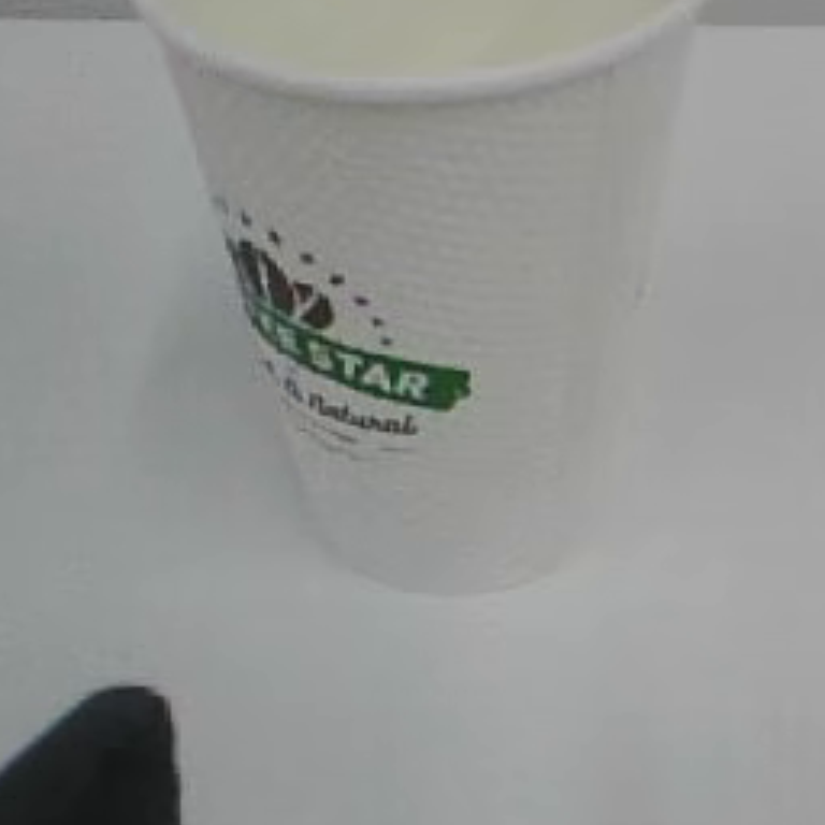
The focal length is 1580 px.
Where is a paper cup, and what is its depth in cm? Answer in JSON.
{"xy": [427, 201], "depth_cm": 22.0}
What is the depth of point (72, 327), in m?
0.346
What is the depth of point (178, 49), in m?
0.214
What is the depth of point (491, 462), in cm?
26.5
